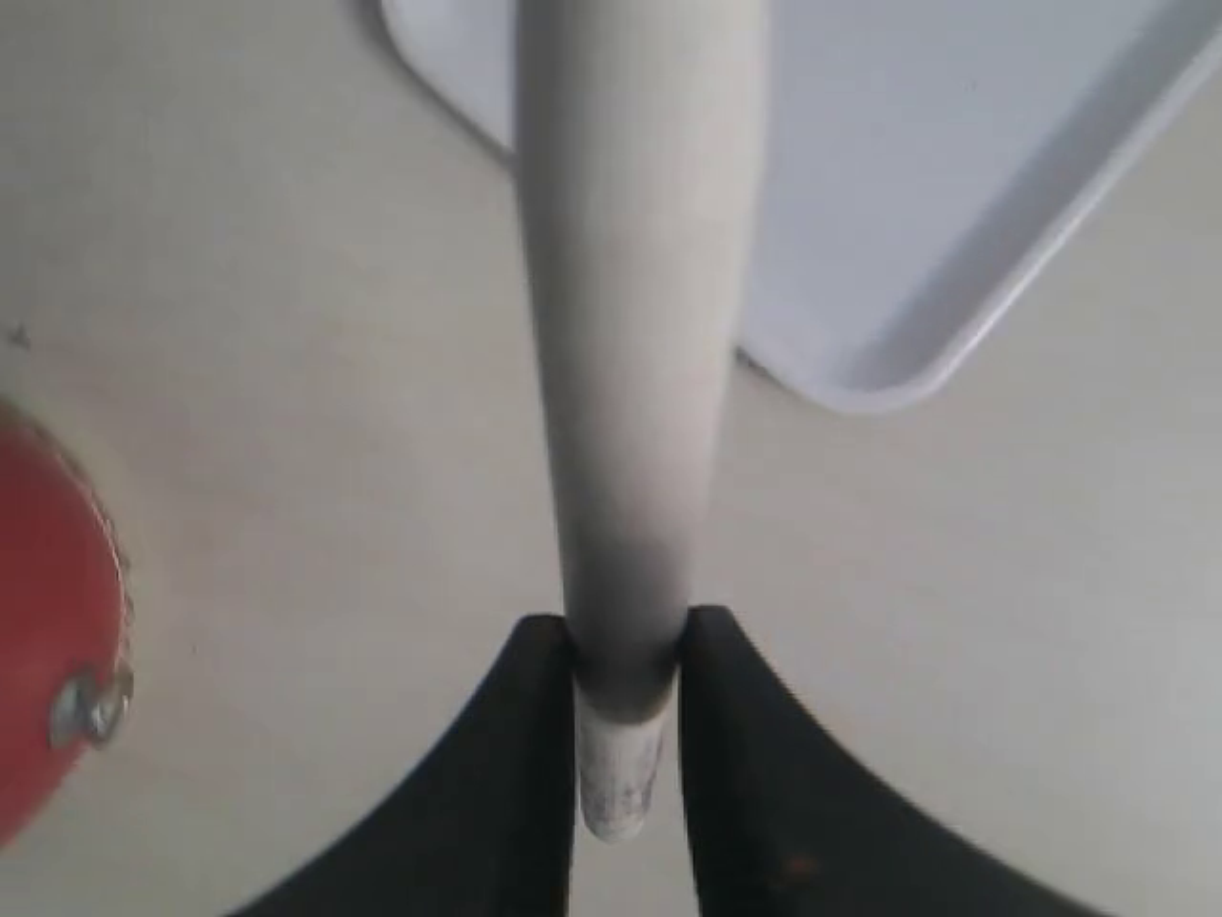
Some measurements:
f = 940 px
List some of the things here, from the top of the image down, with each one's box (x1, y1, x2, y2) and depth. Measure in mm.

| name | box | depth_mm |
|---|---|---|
| white plastic tray | [384, 0, 1222, 413] | 263 |
| red round object | [0, 405, 124, 846] | 260 |

